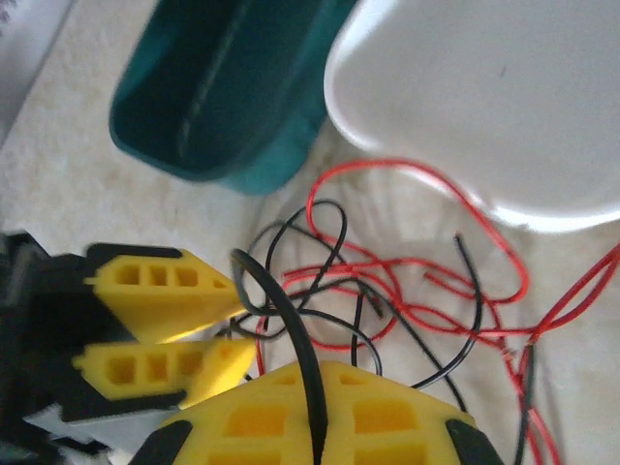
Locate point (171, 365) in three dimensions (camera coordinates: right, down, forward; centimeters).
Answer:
(-5.1, 4.7, 13.9)

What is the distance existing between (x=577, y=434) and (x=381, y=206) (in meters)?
0.149

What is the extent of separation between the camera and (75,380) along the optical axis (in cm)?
12.6

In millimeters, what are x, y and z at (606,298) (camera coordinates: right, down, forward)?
(138, 29, 175)

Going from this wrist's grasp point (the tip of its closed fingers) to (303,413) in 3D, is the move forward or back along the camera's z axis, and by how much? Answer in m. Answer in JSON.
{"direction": "back", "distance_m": 0.027}

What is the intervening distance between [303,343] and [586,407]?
168 mm

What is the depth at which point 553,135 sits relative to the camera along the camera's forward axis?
0.199 meters

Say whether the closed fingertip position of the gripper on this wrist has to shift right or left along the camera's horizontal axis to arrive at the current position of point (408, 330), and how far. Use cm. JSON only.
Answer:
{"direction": "right", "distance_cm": 5.4}

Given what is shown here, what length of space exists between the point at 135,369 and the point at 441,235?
0.548 feet

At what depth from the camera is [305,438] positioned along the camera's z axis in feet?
0.193

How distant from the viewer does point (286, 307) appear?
0.079m

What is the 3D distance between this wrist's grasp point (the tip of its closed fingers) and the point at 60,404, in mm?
87

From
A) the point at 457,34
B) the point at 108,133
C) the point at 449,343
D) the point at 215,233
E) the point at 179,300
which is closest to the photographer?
the point at 179,300

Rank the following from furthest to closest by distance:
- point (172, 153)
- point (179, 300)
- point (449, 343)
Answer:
1. point (172, 153)
2. point (449, 343)
3. point (179, 300)

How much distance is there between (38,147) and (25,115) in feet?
0.269

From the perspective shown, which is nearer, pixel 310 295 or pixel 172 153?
pixel 310 295

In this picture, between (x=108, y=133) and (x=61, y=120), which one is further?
(x=61, y=120)

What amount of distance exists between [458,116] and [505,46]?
0.159 feet

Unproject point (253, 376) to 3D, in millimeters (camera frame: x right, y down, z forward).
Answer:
(-38, 92, 252)

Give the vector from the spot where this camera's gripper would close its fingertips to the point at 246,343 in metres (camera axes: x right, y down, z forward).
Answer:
(-0.027, 0.008, 0.062)

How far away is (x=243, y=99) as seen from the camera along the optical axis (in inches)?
12.46

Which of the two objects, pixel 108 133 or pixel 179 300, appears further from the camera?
pixel 108 133

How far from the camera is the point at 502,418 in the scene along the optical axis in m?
0.183

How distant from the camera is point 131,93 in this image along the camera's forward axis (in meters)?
0.297

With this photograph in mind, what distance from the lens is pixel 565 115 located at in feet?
0.652

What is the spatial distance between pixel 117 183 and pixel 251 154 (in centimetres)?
22.6

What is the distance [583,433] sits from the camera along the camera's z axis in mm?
168
